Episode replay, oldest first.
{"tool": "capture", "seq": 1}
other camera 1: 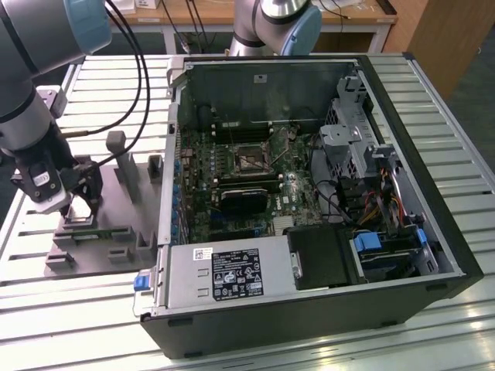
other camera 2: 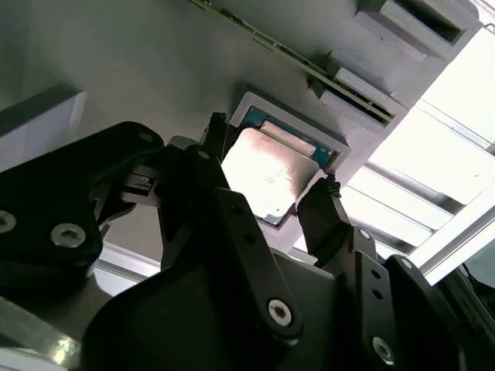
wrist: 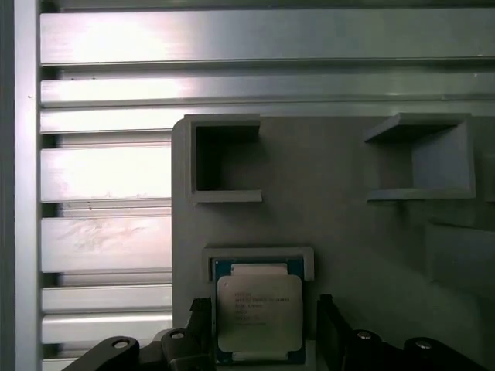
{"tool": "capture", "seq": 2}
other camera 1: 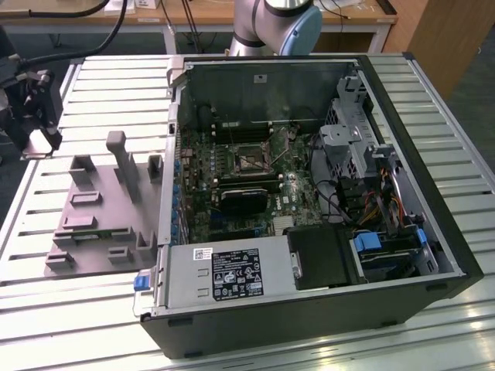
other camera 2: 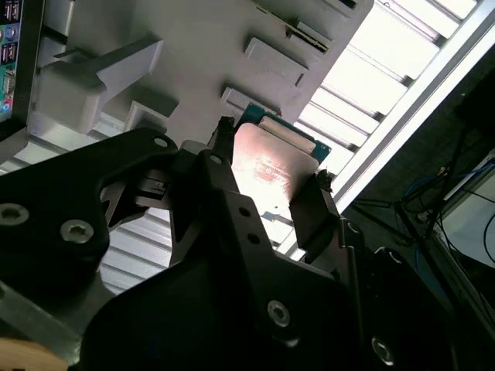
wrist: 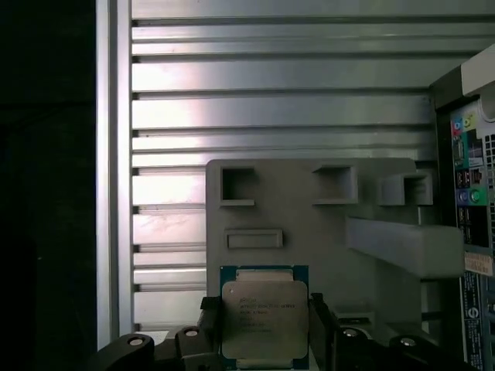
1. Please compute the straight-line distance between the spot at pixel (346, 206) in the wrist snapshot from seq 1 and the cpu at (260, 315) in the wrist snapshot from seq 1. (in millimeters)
Around 74 mm, point to point.
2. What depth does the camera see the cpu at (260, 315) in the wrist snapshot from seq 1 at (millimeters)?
About 153 mm from the camera.
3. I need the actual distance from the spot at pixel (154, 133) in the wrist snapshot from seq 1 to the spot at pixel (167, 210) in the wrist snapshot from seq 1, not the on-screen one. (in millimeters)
Looks like 45 mm.
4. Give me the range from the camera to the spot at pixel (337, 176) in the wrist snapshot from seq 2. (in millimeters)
The spot at pixel (337, 176) in the wrist snapshot from seq 2 sits about 313 mm away.
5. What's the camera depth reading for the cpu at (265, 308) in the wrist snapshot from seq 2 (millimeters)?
It's about 148 mm away.
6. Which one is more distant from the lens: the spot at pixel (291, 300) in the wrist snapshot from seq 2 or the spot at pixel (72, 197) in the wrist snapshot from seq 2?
The spot at pixel (72, 197) in the wrist snapshot from seq 2 is the farther one.
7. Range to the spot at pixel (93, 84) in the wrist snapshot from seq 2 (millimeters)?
Estimated at 1146 mm.
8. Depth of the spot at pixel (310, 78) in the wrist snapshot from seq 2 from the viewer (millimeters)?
The depth is 326 mm.
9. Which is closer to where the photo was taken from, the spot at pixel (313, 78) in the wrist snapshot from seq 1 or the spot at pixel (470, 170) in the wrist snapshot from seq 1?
The spot at pixel (470, 170) in the wrist snapshot from seq 1, it seems.
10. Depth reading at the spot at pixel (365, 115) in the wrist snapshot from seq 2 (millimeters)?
The spot at pixel (365, 115) in the wrist snapshot from seq 2 sits about 325 mm away.
